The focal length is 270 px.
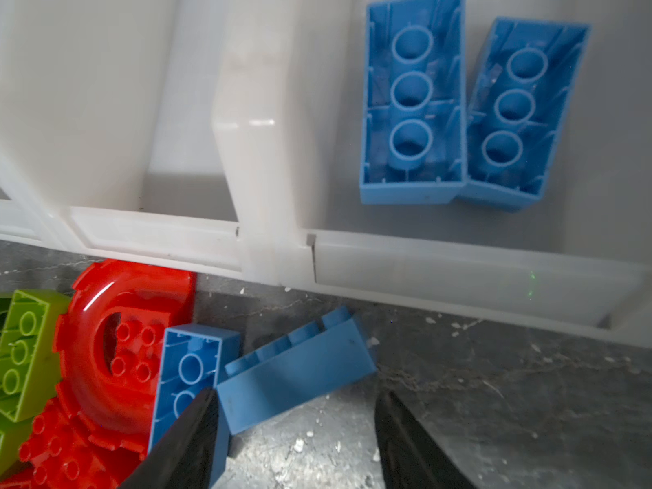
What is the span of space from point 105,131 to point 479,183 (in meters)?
0.178

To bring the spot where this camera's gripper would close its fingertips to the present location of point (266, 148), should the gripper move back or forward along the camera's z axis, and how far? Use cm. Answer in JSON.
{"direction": "back", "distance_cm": 2.1}

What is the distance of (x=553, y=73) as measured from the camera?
0.381 ft

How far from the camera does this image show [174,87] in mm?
168

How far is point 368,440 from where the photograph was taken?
0.417 ft

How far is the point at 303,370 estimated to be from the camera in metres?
0.106

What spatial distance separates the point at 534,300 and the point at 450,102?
0.063 metres

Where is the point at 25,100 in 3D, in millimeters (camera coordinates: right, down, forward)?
(-121, -55, 99)

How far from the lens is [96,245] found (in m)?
0.128

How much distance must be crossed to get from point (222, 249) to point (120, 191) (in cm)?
9.0

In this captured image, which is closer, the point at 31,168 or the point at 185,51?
the point at 31,168

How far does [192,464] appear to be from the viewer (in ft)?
0.227

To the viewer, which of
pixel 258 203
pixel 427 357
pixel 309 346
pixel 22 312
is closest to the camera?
pixel 258 203

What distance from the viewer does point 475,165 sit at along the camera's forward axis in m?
0.114

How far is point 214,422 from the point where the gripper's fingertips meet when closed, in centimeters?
2.8

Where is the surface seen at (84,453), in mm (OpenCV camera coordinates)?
(-126, 102, 131)

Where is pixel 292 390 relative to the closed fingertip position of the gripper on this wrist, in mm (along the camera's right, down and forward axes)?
(-3, 3, 12)

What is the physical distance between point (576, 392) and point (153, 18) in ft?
0.906

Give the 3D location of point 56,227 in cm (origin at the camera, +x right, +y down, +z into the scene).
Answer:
(-13.3, -0.8, 12.2)

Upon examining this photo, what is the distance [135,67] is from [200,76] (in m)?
0.036

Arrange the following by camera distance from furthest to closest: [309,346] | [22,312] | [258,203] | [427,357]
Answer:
[22,312] → [427,357] → [309,346] → [258,203]

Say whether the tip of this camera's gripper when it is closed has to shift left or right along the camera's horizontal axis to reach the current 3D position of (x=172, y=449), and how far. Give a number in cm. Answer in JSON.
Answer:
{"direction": "left", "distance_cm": 2.7}

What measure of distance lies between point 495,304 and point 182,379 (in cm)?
13.2

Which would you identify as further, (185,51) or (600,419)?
(185,51)

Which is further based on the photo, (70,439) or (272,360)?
(70,439)

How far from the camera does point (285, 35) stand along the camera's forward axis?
0.070 meters

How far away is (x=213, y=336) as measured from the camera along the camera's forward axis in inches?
4.87
